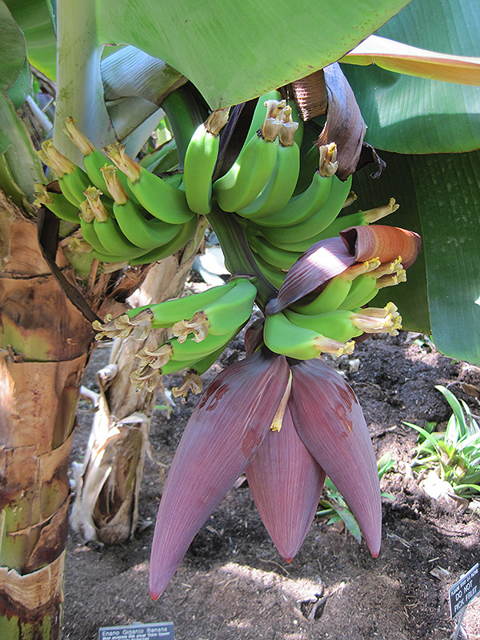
> Can you estimate how far the green banana at pixel (345, 225) is from the banana bunch at pixel (184, 321)?
287 mm.
> Depth-wise, the green banana at pixel (345, 225) or the banana bunch at pixel (184, 321): which comes first?
The banana bunch.
